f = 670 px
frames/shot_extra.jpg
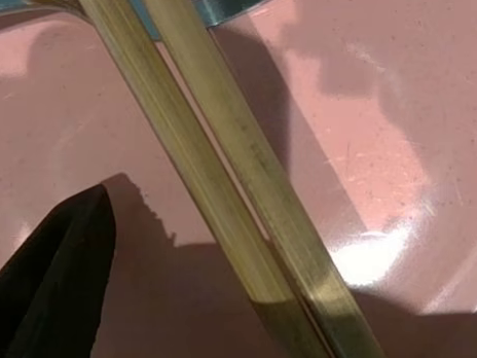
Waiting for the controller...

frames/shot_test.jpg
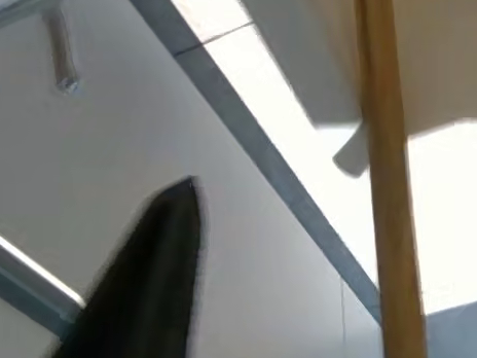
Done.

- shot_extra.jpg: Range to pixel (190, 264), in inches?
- 5.5 inches
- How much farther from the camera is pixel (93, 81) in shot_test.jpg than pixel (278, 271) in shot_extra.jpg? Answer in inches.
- 19.3 inches
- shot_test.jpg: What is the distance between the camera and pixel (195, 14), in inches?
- 32.2 inches
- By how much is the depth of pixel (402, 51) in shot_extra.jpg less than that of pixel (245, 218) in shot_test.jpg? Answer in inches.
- 24.7 inches
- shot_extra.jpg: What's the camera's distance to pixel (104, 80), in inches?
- 5.8 inches
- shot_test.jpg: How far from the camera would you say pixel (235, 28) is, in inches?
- 33.1 inches
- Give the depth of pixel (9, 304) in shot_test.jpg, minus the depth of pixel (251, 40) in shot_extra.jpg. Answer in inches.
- 10.1 inches
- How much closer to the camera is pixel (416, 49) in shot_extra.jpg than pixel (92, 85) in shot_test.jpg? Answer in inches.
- 17.1 inches
